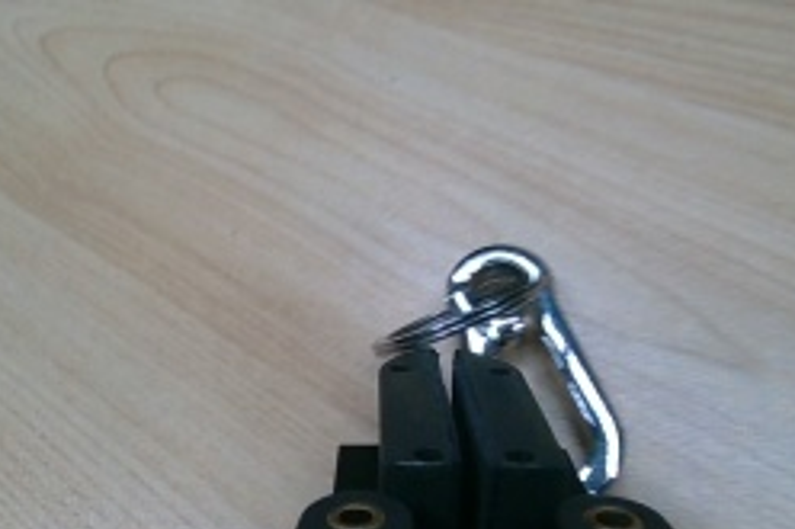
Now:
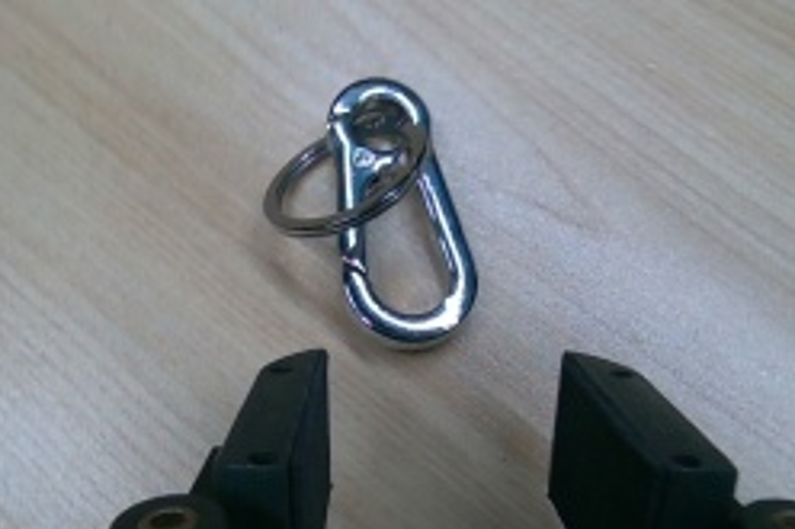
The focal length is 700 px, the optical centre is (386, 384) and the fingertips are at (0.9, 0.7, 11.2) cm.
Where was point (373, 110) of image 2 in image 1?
[493, 277]
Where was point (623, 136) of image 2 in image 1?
[761, 270]
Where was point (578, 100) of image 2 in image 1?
[703, 242]
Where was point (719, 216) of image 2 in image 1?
out of view
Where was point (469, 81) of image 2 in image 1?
[584, 239]
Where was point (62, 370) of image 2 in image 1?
out of view
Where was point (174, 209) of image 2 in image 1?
[298, 394]
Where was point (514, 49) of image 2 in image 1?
[625, 204]
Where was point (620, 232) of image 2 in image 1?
[780, 367]
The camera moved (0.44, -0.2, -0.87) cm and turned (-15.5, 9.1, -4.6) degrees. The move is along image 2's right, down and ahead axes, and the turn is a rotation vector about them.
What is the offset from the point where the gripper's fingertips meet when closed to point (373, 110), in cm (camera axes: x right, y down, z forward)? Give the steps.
In image 1: (493, 277)
Lens distortion: small
With the camera's turn undone = (493, 277) rotated by (15.5, -9.1, 4.6) degrees = (401, 78)
Shift in y = 78 − 110 = -32 px
Pixels from centre = 78 − 384 = -306 px
Depth = (focal length × move down − pixels from centre × move ahead) ÷ shift = (700 × (-0.2) − (-306) × (-0.87)) ÷ (-32) = (-140 − 266.22) ÷ (-32) = -406.22 ÷ (-32) = 12.7 cm
Right of the camera = (x − centre x) × depth ÷ focal length = (373 − 386) × 12.7 ÷ 700 = -0.2 cm
Down from the camera = (y − centre y) × depth ÷ focal length = (110 − 384) × 12.7 ÷ 700 = -5.0 cm
Offset = (right, down, depth) − fingertips = (-0.2, -5.0, 12.7) − (0.9, 0.7, 11.2) = (-1.1, -5.7, 1.5) cm
Would the fingertips close on that exact spot? no
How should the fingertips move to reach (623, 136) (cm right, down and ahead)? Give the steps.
In image 1: (761, 270)
Lens distortion: small
With the camera's turn undone = (761, 270) rotated by (15.5, -9.1, 4.6) degrees = (665, 105)
Shift in x = 665 − 623 = 42 px
Pixels from centre = 665 − 386 = 279 px
Depth = (focal length × move right − pixels from centre × move ahead) ÷ shift = (700 × 0.44 − 279 × (-0.87)) ÷ 42 = (308 − (-242.73)) ÷ 42 = 550.73 ÷ 42 = 13.1 cm
Right of the camera = (x − centre x) × depth ÷ focal length = (623 − 386) × 13.1 ÷ 700 = 4.4 cm
Down from the camera = (y − centre y) × depth ÷ focal length = (136 − 384) × 13.1 ÷ 700 = -4.6 cm
Offset = (right, down, depth) − fingertips = (4.4, -4.6, 13.1) − (0.9, 0.7, 11.2) = (3.5, -5.3, 1.9) cm
Would the fingertips close on that exact spot? no
